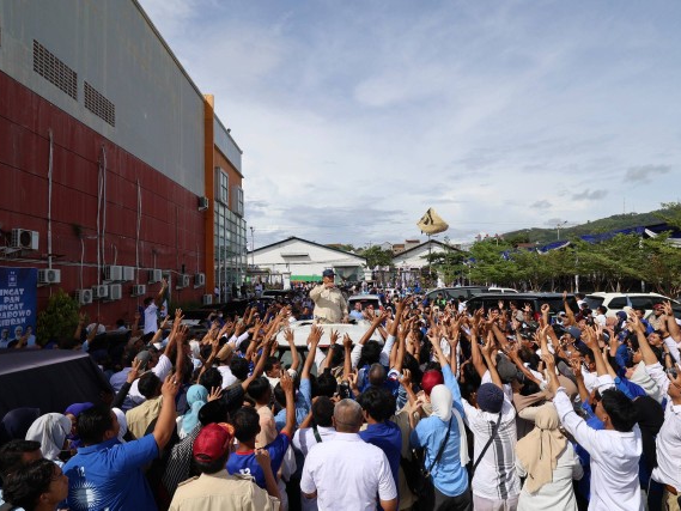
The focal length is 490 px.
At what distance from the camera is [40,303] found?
11.0 meters

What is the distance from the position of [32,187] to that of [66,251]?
193 cm

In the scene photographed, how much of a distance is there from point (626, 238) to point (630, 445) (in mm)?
23365

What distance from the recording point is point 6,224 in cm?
996

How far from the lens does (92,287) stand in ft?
43.6

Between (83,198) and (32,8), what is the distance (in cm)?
460

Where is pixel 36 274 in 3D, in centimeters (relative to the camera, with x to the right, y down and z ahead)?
(-666, 42, 1072)

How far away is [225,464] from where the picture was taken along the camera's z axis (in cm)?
257

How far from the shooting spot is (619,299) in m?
14.9

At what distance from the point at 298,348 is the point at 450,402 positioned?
307 cm

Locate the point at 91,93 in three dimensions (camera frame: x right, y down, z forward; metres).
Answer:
(-7.02, -4.56, 13.79)

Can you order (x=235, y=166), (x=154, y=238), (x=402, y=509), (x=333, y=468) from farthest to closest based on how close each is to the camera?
(x=235, y=166) > (x=154, y=238) > (x=402, y=509) > (x=333, y=468)

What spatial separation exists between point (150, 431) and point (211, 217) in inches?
958

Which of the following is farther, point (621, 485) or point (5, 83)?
point (5, 83)

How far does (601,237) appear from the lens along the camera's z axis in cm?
2902

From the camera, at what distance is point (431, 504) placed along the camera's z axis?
3.55m

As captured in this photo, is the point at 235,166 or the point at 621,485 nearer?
the point at 621,485

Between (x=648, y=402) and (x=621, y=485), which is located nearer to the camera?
(x=621, y=485)

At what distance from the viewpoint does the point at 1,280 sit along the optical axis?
965 centimetres

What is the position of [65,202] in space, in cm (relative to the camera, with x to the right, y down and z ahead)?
(-693, -132, 1231)

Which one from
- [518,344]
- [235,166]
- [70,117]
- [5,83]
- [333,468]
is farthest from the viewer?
[235,166]

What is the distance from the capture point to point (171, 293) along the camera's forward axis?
21066 mm

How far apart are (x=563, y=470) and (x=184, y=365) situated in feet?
10.9
